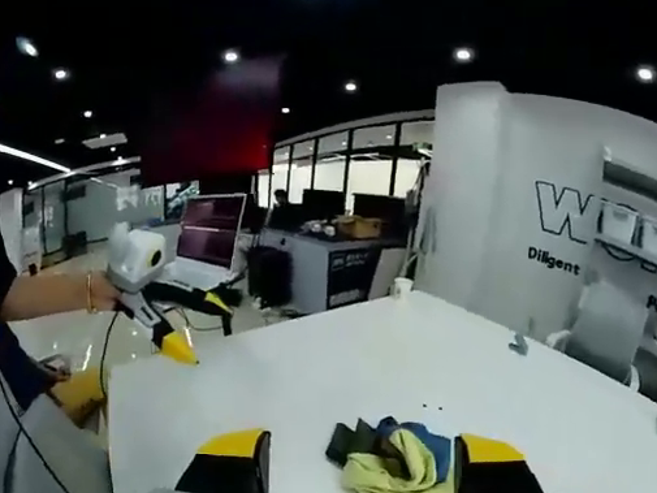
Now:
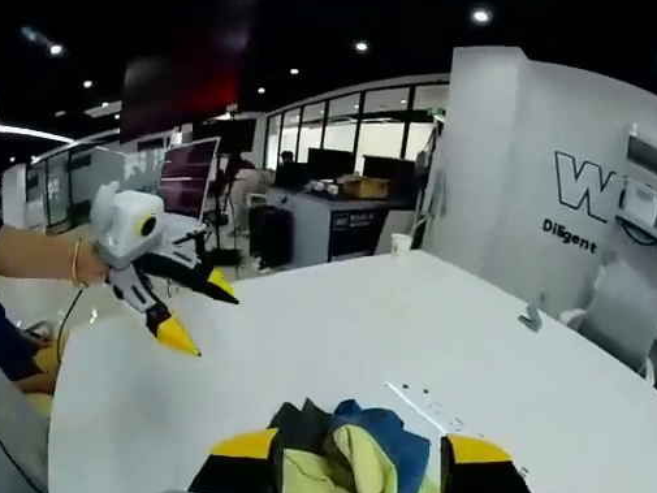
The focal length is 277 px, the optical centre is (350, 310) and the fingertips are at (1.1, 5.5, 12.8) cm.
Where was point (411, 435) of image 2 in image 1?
[436, 436]
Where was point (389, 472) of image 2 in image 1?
[429, 459]
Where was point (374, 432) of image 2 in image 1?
[416, 433]
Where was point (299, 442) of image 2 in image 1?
[363, 447]
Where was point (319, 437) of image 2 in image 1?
[376, 442]
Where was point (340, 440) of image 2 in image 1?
[395, 440]
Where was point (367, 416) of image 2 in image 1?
[406, 426]
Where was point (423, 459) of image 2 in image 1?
[447, 452]
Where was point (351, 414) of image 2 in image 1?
[393, 426]
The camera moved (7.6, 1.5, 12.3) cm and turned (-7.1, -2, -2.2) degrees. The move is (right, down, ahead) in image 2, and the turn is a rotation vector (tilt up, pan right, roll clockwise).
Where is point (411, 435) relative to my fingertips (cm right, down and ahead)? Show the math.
In image 1: (436, 436)
Lens distortion: too large to triangulate
Estimated depth ~ 28.5 cm
Right of the camera ~ 6.9 cm
Down from the camera ~ 14.1 cm
Offset = (right, down, depth) - fingertips = (6.9, 14.1, 28.5) - (1.1, 5.5, 12.8) = (5.8, 8.6, 15.7) cm
Between the fingers? no
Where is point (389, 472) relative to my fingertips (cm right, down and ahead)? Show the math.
In image 1: (429, 459)
Lens distortion: too large to triangulate
Estimated depth ~ 22.0 cm
Right of the camera ~ 3.6 cm
Down from the camera ~ 14.9 cm
Offset = (right, down, depth) - fingertips = (3.6, 14.9, 22.0) - (1.1, 5.5, 12.8) = (2.5, 9.4, 9.2) cm
Between the fingers? no
